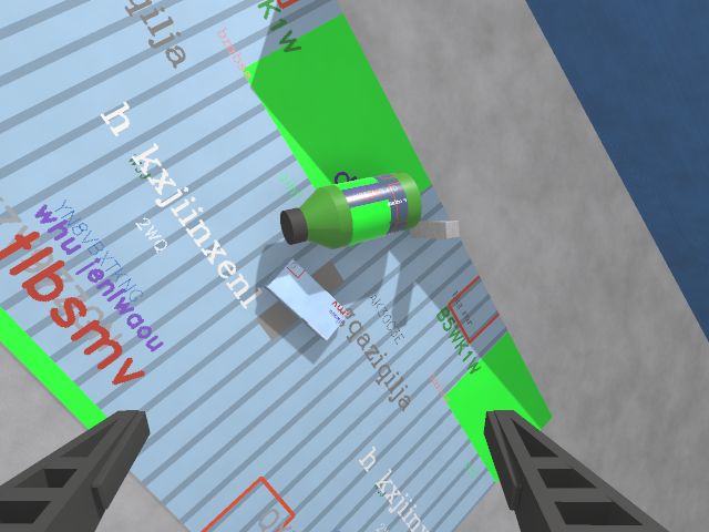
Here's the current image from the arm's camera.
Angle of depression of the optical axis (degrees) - 62 deg
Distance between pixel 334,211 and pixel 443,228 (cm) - 11.3 cm
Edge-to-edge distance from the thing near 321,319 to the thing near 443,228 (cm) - 10.6 cm
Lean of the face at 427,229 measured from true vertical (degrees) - 0 deg
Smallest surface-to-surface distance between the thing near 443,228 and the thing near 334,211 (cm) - 1.9 cm
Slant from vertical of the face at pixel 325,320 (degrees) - 90 deg
